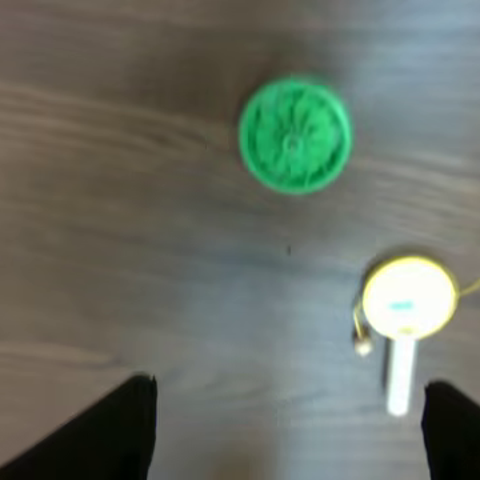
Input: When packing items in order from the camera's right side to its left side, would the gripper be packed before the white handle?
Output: no
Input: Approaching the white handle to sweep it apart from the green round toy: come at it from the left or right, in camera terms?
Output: left
